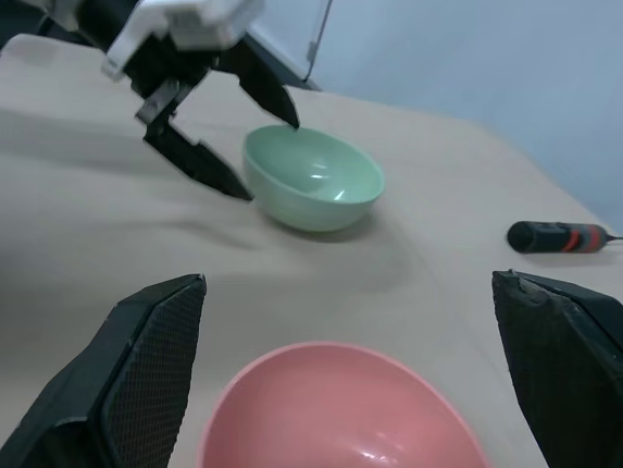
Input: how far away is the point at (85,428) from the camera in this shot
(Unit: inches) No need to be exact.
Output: 2
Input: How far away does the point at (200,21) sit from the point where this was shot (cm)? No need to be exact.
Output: 21
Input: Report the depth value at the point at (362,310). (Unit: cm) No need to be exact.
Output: 33
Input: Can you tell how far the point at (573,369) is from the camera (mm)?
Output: 69
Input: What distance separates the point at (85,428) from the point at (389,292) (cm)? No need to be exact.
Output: 32
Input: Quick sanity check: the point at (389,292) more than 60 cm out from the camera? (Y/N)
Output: N
